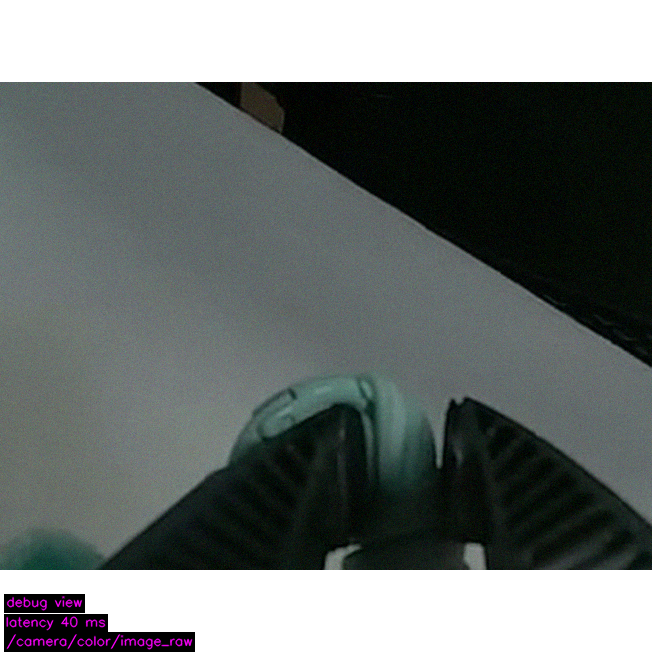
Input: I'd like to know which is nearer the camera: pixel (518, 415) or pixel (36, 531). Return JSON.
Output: {"answer": "pixel (36, 531)"}
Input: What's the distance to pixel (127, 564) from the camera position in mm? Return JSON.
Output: {"answer_mm": 102}
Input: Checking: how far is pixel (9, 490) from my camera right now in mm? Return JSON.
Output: {"answer_mm": 336}
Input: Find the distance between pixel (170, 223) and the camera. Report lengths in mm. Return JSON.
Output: {"answer_mm": 411}
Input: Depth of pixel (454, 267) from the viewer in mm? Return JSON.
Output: {"answer_mm": 430}
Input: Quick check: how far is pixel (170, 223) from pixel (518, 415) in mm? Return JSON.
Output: {"answer_mm": 170}
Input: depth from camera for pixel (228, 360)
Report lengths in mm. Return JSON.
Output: {"answer_mm": 379}
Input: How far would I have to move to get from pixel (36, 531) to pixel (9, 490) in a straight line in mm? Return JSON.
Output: {"answer_mm": 18}
